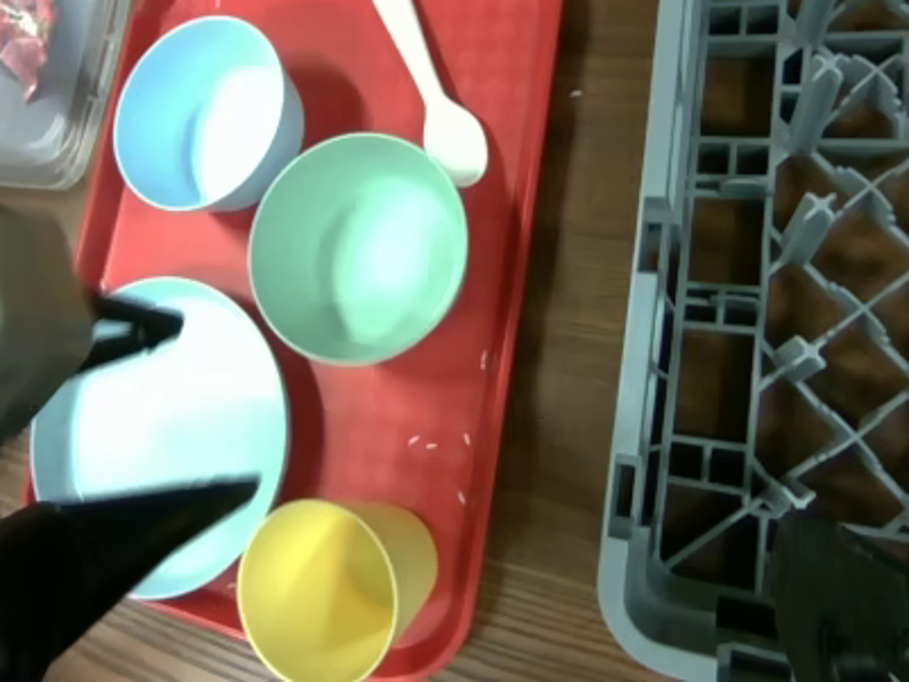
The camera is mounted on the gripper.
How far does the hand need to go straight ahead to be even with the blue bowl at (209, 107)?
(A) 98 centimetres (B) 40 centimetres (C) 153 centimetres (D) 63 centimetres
(B) 40 centimetres
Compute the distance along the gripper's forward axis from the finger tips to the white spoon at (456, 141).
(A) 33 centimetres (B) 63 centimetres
(A) 33 centimetres
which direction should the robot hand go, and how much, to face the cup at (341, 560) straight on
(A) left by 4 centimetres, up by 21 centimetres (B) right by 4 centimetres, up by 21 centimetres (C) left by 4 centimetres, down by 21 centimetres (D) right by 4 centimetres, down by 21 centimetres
(C) left by 4 centimetres, down by 21 centimetres
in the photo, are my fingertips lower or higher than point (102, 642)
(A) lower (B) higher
(B) higher
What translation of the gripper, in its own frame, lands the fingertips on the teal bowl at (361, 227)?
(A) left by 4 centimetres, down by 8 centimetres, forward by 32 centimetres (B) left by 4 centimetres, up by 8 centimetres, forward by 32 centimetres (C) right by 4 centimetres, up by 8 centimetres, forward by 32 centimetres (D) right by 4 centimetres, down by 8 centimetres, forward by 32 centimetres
(A) left by 4 centimetres, down by 8 centimetres, forward by 32 centimetres
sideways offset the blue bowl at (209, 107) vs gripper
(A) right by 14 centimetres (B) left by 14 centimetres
(B) left by 14 centimetres
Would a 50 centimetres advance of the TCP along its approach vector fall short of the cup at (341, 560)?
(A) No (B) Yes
(A) No
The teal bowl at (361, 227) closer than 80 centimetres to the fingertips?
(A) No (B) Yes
(B) Yes
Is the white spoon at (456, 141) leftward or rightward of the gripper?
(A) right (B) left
(A) right
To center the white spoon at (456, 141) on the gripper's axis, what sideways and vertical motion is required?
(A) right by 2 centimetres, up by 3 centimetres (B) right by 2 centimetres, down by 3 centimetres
(B) right by 2 centimetres, down by 3 centimetres
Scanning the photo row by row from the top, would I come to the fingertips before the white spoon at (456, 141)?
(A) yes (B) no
(B) no
